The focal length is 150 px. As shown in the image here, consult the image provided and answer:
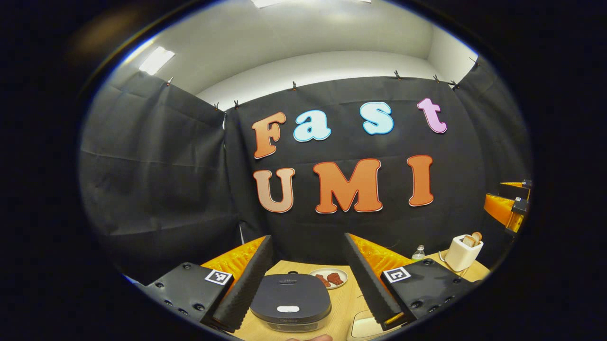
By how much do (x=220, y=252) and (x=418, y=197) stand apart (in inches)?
51.36

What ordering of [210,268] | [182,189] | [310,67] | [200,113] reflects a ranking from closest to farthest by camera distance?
[210,268]
[182,189]
[200,113]
[310,67]

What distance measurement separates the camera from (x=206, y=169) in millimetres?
887

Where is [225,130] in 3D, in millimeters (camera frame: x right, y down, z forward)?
(-678, -423, 1131)

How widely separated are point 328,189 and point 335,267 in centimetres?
51.2

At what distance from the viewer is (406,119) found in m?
0.678

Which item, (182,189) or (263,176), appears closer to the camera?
(182,189)

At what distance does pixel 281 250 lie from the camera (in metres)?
0.889

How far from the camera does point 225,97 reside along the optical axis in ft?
4.298

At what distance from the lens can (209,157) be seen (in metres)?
0.934

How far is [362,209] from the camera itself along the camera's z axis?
0.725 m

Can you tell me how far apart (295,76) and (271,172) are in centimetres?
104.1

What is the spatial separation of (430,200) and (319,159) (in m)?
0.693

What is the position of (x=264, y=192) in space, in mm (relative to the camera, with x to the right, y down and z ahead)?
(-261, 140, 969)

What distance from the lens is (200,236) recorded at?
67.8 cm

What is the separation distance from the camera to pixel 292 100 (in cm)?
97.1

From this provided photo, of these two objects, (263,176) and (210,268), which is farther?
(263,176)

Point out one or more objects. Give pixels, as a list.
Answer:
- rice cooker (289, 303)
- table (344, 308)
